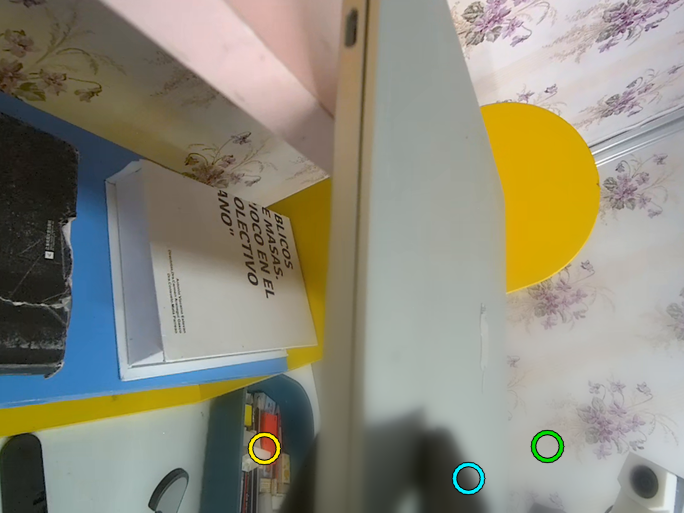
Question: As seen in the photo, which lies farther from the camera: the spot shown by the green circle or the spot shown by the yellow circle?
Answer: The spot shown by the green circle, I'd say.

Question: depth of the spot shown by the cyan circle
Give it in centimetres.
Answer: About 7.9 cm.

